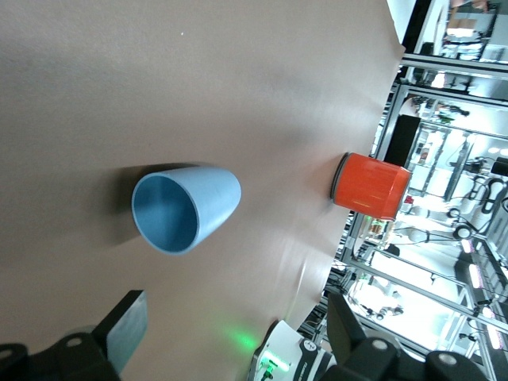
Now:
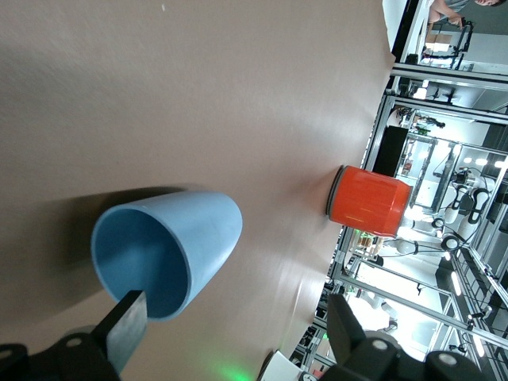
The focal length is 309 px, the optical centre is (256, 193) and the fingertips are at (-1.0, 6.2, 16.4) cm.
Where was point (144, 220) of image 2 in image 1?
[169, 186]
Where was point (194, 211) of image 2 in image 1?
[204, 180]
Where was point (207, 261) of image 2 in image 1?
[211, 216]
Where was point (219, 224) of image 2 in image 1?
[222, 191]
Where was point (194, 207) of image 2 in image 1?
[204, 177]
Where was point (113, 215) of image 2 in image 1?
[147, 180]
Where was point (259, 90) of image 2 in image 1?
[259, 87]
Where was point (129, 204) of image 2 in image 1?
[159, 172]
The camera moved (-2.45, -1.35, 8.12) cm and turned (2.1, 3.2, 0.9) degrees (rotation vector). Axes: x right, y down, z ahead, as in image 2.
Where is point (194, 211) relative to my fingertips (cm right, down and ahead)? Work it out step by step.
Match in image 1: (204, 180)
Lens distortion: small
Corrected for the turn = (204, 180) rotated by (-2.1, -3.2, -0.9) degrees = (186, 192)
Shift in y = 192 - 211 = -19 px
Pixels from centre = 192 - 193 = -1 px
Depth = (focal length * move down - pixels from centre * move ahead) / shift = (309 * (-1.35) - (-1) * 8.12) / (-19) = (-417.15 - (-8.12)) / (-19) = -409.03 / (-19) = 21.5 cm
Right of the camera = (x - centre x) * depth / focal length = (194 - 256) * 21.5 / 309 = -4.3 cm
Down from the camera = (y - centre y) * depth / focal length = (211 - 193) * 21.5 / 309 = 1.3 cm
Offset = (right, down, depth) - fingertips = (-4.3, 1.3, 21.5) - (-1.0, 6.2, 16.4) = (-3.3, -4.9, 5.1) cm
Is that point where the fingertips would close? no
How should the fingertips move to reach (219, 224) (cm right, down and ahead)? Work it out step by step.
Match in image 1: (222, 191)
Lens distortion: small
Corrected for the turn = (222, 191) rotated by (-2.1, -3.2, -0.9) degrees = (204, 203)
Shift in y = 203 - 224 = -21 px
Pixels from centre = 203 - 193 = 10 px
Depth = (focal length * move down - pixels from centre * move ahead) / shift = (309 * (-1.35) - 10 * 8.12) / (-21) = (-417.15 - 81.2) / (-21) = -498.35 / (-21) = 23.7 cm
Right of the camera = (x - centre x) * depth / focal length = (219 - 256) * 23.7 / 309 = -2.8 cm
Down from the camera = (y - centre y) * depth / focal length = (224 - 193) * 23.7 / 309 = 2.4 cm
Offset = (right, down, depth) - fingertips = (-2.8, 2.4, 23.7) - (-1.0, 6.2, 16.4) = (-1.8, -3.8, 7.3) cm
Is that point where the fingertips would close? no
